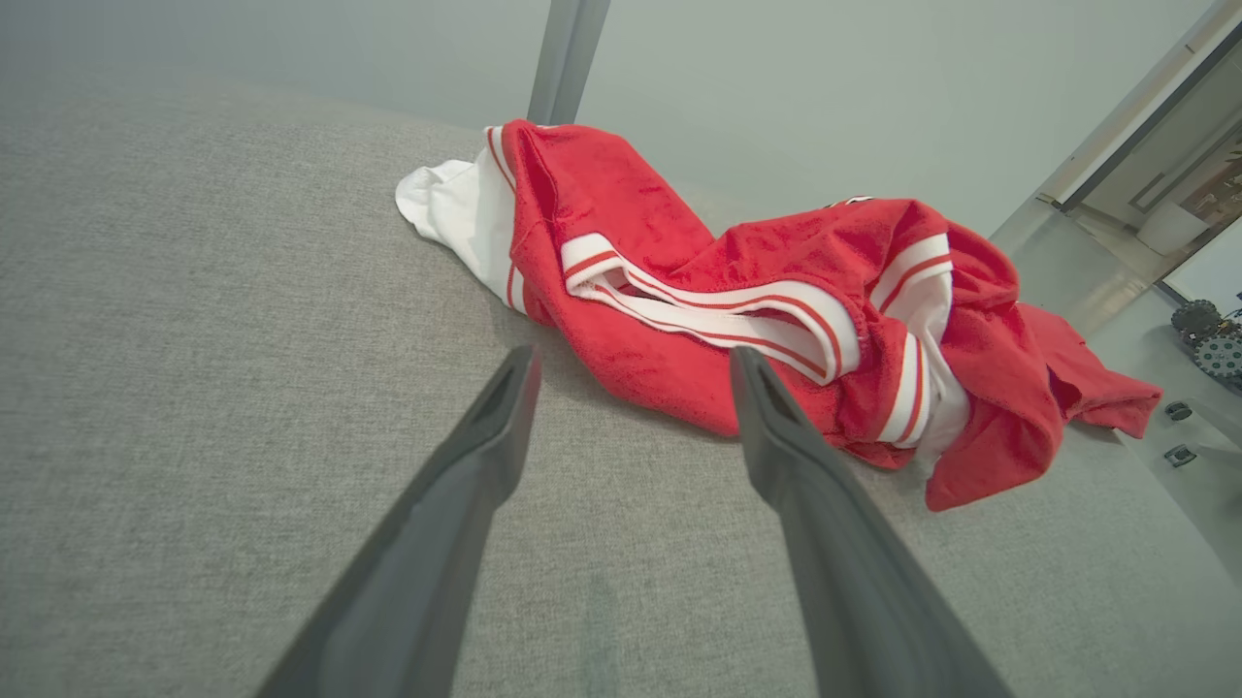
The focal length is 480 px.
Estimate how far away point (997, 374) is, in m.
0.20
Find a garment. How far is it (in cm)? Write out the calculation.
Position in the image: (856, 287)
Opposite edges: (413, 173), (1062, 404)
Size in pixels = sqrt((1062 - 413)**2 + (404 - 173)**2) = 689 px
True size ~ 32.1 cm
Distance = focal length * true size / size in pixels = 480 * 32.1 / 689 = 22.4 cm
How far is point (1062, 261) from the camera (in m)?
2.35
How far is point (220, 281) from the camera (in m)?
0.18
